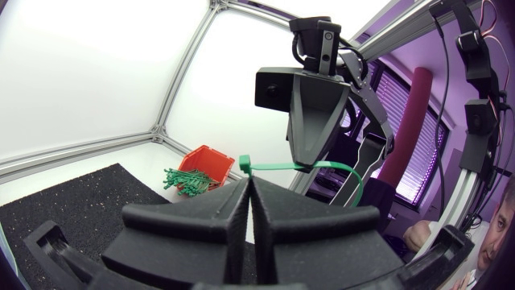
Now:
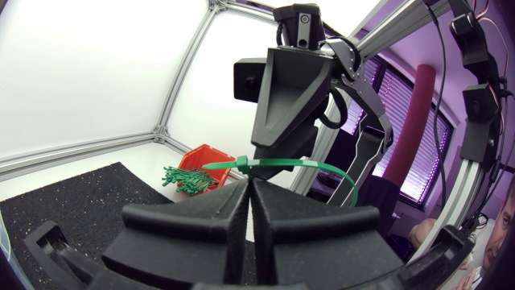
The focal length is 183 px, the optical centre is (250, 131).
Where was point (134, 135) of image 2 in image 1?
[132, 135]
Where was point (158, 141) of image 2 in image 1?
[156, 141]
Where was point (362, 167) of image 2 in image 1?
[363, 171]
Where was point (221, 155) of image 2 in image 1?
[220, 156]
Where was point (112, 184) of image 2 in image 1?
[111, 187]
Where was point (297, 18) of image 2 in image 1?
[321, 35]
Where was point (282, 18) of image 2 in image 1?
[298, 30]
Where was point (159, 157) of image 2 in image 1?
[158, 157]
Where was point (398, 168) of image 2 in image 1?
[394, 170]
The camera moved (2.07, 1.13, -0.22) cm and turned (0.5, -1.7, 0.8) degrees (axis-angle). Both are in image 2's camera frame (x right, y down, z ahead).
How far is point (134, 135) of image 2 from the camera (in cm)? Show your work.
In image 1: (132, 135)
Lens distortion: too large to triangulate
Depth by eye: about 67.4 cm
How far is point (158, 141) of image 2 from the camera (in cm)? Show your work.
In image 1: (156, 141)
Lens distortion: too large to triangulate
Depth by eye: about 81.8 cm
